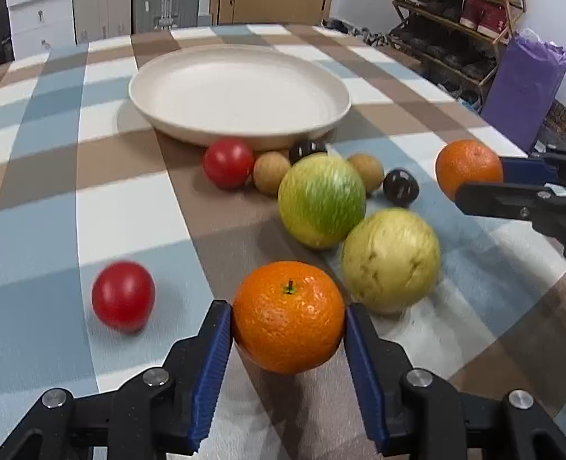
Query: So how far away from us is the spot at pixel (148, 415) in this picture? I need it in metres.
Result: Roughly 0.064 metres from the viewpoint.
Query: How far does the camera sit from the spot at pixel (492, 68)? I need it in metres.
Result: Roughly 1.546 metres.
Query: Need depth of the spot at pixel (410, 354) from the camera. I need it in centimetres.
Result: The spot at pixel (410, 354) sits about 18.8 centimetres away.
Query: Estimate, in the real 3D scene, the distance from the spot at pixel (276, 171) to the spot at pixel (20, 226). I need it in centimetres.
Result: Estimated: 20.7 centimetres.
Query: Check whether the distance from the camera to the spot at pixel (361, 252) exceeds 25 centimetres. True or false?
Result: False
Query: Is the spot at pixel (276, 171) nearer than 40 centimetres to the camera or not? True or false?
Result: True
